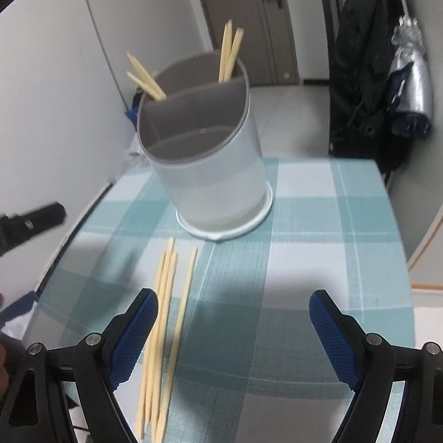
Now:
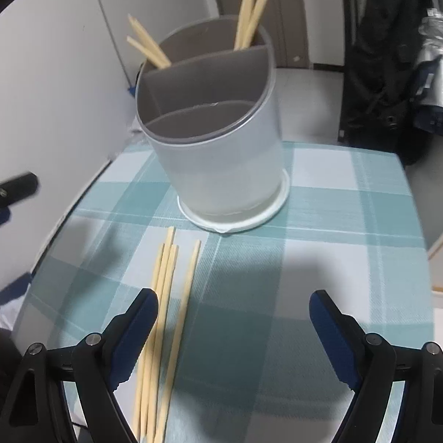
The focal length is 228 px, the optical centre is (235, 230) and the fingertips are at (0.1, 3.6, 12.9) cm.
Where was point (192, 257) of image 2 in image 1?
[190, 262]
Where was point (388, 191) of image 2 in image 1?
[364, 195]
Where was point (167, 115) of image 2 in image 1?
[164, 141]
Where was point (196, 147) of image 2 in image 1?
[190, 166]
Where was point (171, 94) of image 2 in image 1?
[167, 122]
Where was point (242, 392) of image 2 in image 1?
[236, 375]
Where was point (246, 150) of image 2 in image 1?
[231, 167]
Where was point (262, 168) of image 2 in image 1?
[247, 182]
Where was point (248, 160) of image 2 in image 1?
[234, 175]
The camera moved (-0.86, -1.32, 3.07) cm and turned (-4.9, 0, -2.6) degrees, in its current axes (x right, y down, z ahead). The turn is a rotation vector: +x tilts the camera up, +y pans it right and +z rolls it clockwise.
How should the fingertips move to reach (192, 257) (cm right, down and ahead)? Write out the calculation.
In image 1: (190, 262)
Lens distortion: small
Corrected for the turn = (190, 262) rotated by (4.9, 0, 2.6) degrees = (189, 240)
Disparity in y = 240 - 257 = -17 px
Pixels from centre = 240 - 230 = 10 px
Depth = (focal length * move down - pixels from centre * move ahead) / disparity = (228 * (-1.32) - 10 * 3.07) / (-17) = (-300.96 - 30.7) / (-17) = -331.66 / (-17) = 19.5 cm
Right of the camera = (x - centre x) * depth / focal length = (192 - 235) * 19.5 / 228 = -3.7 cm
Down from the camera = (y - centre y) * depth / focal length = (257 - 230) * 19.5 / 228 = 2.3 cm
From the fingertips = (right, down, depth) - fingertips = (-3.7, 2.3, 19.5) - (0.1, 3.6, 12.9) = (-3.8, -1.3, 6.6) cm
Between the fingers? no
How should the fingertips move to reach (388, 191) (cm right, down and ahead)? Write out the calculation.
In image 1: (364, 195)
Lens distortion: too large to triangulate
Depth by eye ~ 20.9 cm
Right of the camera ~ 17.0 cm
Down from the camera ~ -4.3 cm
From the fingertips = (right, down, depth) - fingertips = (17.0, -4.3, 20.9) - (0.1, 3.6, 12.9) = (16.9, -7.9, 8.0) cm
Between the fingers? no
